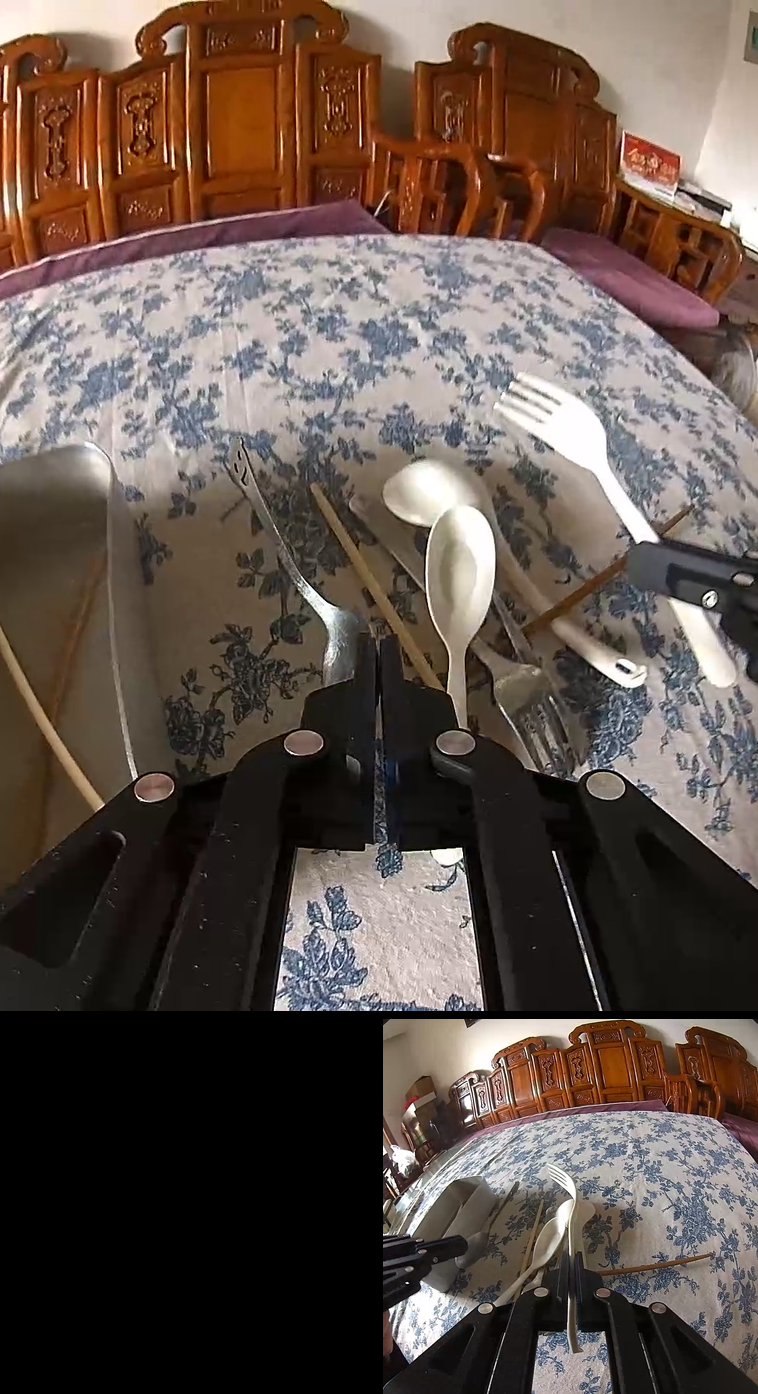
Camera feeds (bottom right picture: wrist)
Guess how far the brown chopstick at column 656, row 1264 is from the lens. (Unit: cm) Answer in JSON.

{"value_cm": 16.7}

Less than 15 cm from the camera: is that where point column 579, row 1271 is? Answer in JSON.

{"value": true}

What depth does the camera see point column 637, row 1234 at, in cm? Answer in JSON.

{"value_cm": 19.9}

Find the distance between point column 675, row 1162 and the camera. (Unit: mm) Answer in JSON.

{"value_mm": 279}

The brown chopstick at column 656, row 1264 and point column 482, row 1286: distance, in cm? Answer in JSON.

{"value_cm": 21.4}

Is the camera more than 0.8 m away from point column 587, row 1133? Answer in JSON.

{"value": false}

